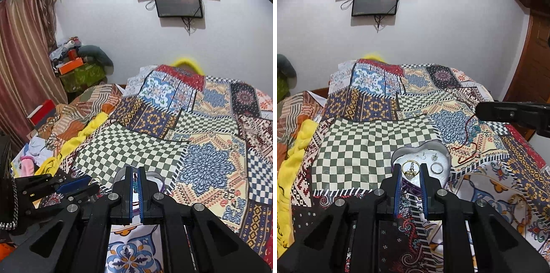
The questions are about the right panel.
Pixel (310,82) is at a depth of 38.7 in.
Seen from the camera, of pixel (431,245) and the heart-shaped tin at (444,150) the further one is the heart-shaped tin at (444,150).
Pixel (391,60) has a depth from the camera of 44.7 in.
